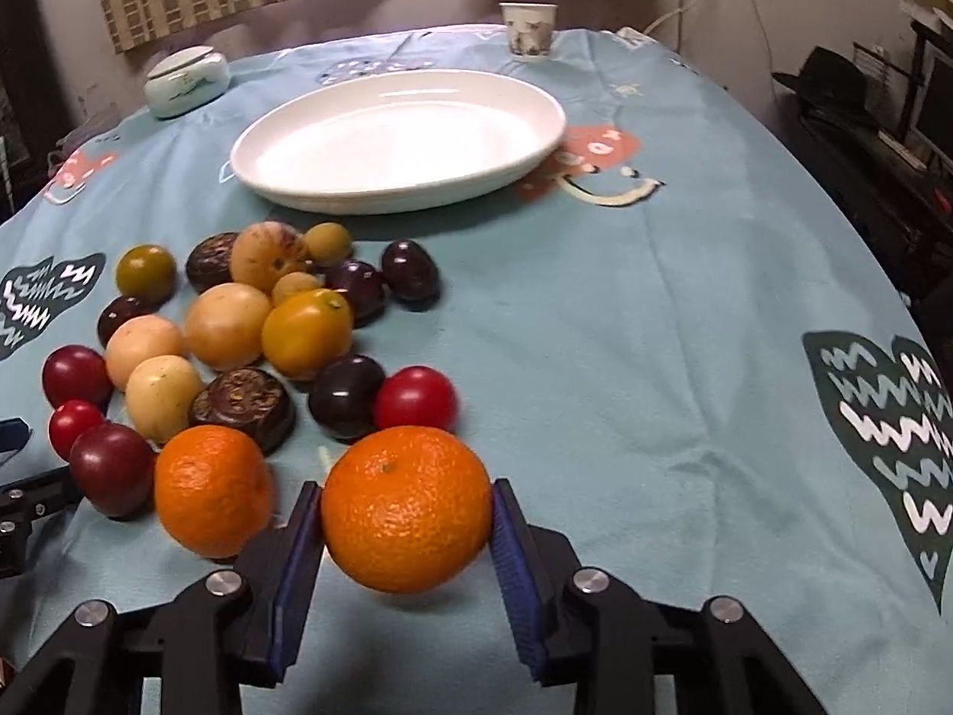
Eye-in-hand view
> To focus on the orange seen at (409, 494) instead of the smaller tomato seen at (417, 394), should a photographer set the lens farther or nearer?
nearer
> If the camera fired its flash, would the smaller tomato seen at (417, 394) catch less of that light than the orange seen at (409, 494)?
yes
